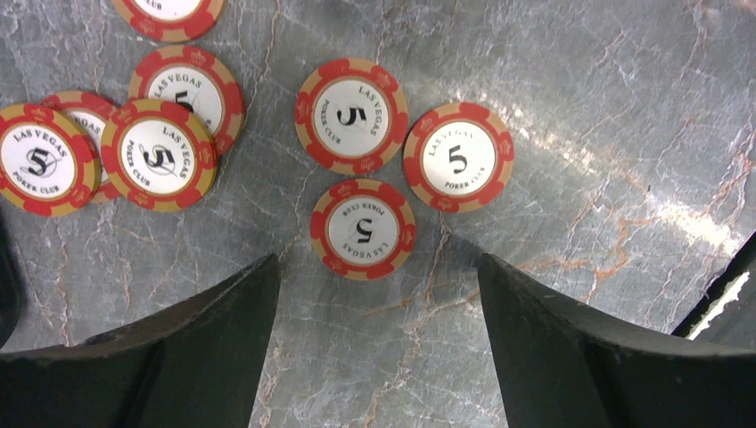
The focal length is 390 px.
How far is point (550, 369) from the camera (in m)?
0.086
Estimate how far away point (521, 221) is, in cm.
14.8
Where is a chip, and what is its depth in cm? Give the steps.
Position in the image: (350, 111)
Endpoints: (351, 58), (351, 174)
Size in pixels = 174 − 58 = 116 px
Real size ≈ 4.0 cm
Distance from the camera = focal length × real size / size in pixels = 390 × 4.0 / 116 = 13.4 cm
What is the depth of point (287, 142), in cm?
14.0
